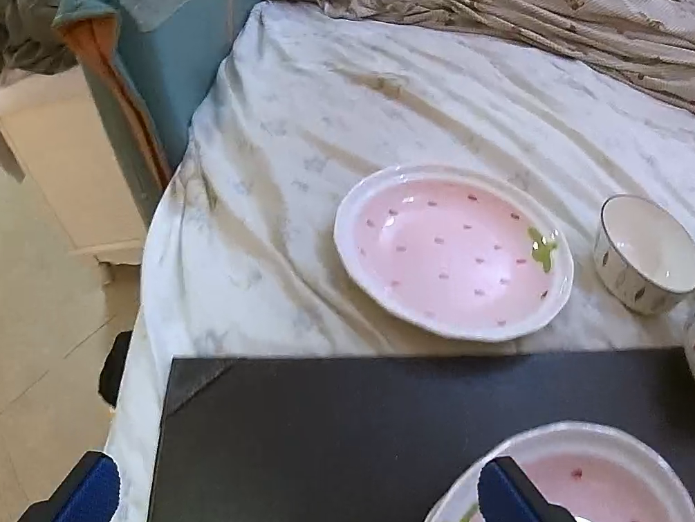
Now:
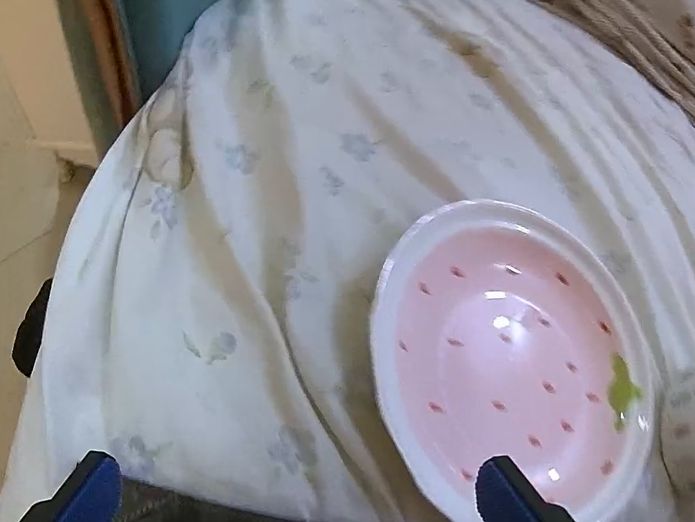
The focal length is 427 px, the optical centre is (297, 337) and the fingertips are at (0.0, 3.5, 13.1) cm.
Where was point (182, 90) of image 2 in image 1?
[197, 158]
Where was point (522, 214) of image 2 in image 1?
[431, 167]
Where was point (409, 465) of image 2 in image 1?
[385, 308]
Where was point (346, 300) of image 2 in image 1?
[322, 239]
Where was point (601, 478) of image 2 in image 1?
[541, 300]
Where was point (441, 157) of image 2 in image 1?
[370, 155]
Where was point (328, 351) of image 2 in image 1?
[316, 261]
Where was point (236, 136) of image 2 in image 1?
[237, 176]
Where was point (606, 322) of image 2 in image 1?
[516, 213]
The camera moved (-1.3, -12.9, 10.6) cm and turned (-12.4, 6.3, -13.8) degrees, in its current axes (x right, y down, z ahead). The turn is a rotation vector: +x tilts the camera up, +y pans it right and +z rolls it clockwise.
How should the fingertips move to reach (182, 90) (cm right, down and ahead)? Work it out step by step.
In image 1: (197, 158)
Lens distortion: too large to triangulate
Depth ≈ 23.2 cm
Right of the camera ≈ -7.3 cm
Down from the camera ≈ -15.7 cm
Offset = (right, down, depth) - fingertips = (-7.3, -15.7, 23.2) - (0.0, 3.5, 13.1) = (-7.3, -19.2, 10.1) cm
Between the fingers? no
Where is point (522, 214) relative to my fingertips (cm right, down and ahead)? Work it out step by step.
In image 1: (431, 167)
Lens distortion: noticeable, but triangulation still works here
Without the rotation = (431, 167) rotated by (12.4, -6.3, 13.8) degrees = (443, 93)
Parallax in y = 93 - 214 = -121 px
Pixels from centre = 93 - 337 = -244 px
Depth = (focal length × move down - pixels from centre × move ahead) / parallax = (427 × (-12.9) - (-244) × 10.6) / (-121) = (-5508.3 - (-2586.4)) / (-121) = -2921.9 / (-121) = 24.1 cm
Right of the camera ≈ 14.6 cm
Down from the camera ≈ -7.9 cm
Offset = (right, down, depth) - fingertips = (14.6, -7.9, 24.1) - (0.0, 3.5, 13.1) = (14.6, -11.4, 11.0) cm
Between the fingers? no
